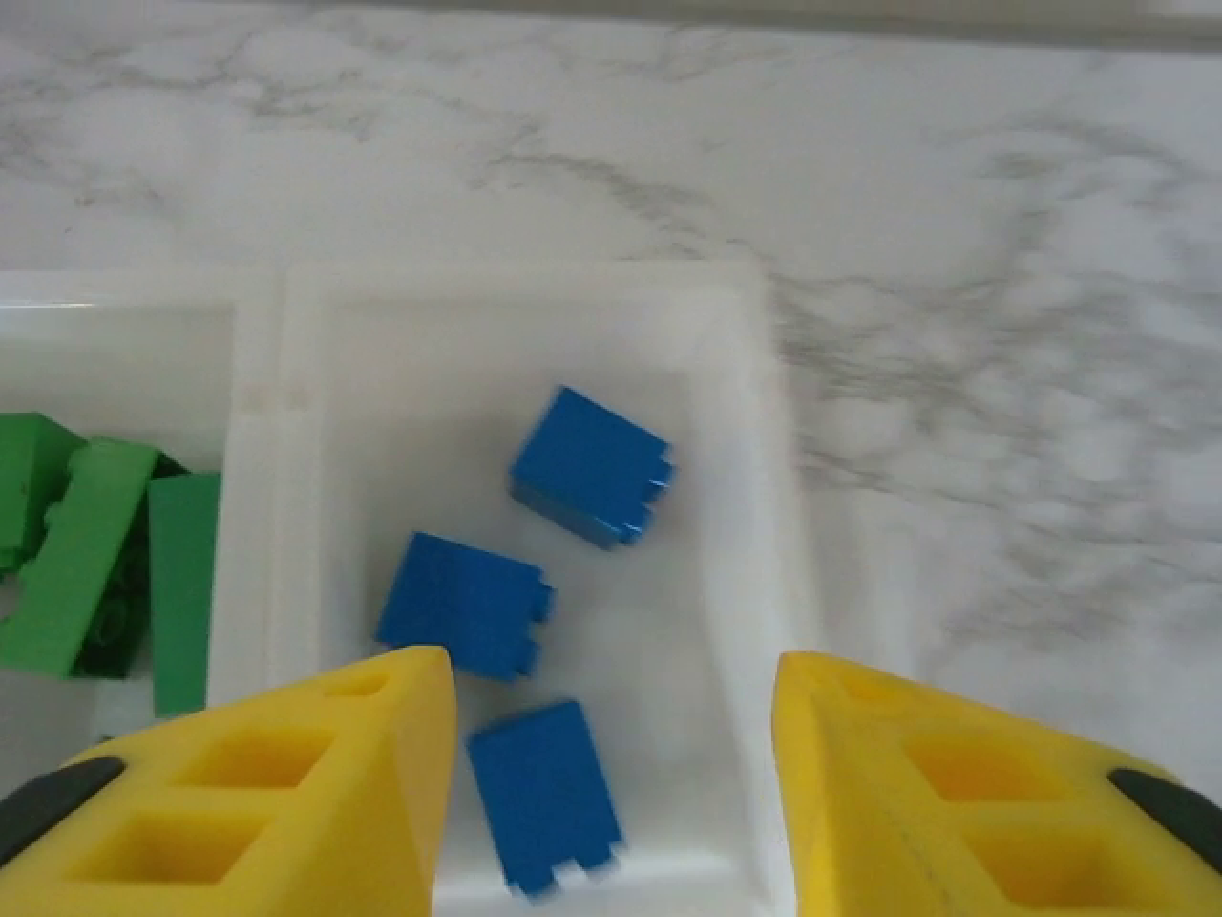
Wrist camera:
Suppose the green brick @ (184, 505) is rotated so it points at the blue lego @ (548, 810). Does it then point left or right in the camera's view?
Answer:
Right.
If the gripper were directly over the green brick @ (184, 505) but should be over the whole blue brick @ (587, 469), which way should it shift to correct the error, left or right?
Answer:
Right.
If a level laser beam moves upward across the image from its bottom, which of the green brick @ (184, 505) or the blue lego @ (548, 810) does it cross first?
Answer:
The blue lego.
Which of the blue lego @ (548, 810) or the green brick @ (184, 505) leaves more empty space between itself and the top of the image?
Answer:
The blue lego.
